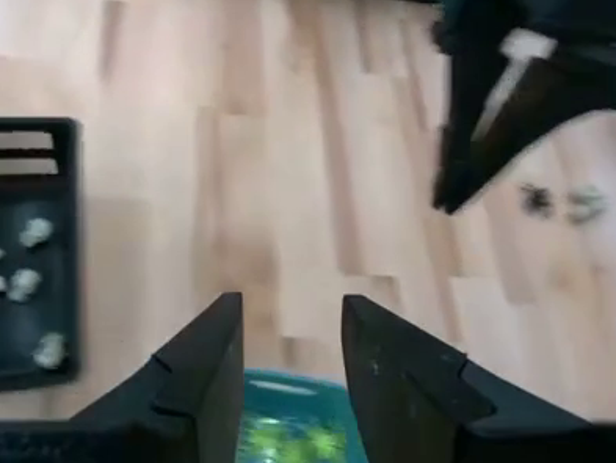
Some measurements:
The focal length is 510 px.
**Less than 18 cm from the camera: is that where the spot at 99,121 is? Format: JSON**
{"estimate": false}

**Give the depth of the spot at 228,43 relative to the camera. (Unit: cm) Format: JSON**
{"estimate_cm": 41.4}

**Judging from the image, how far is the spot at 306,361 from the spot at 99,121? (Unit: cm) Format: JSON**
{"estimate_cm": 22.2}

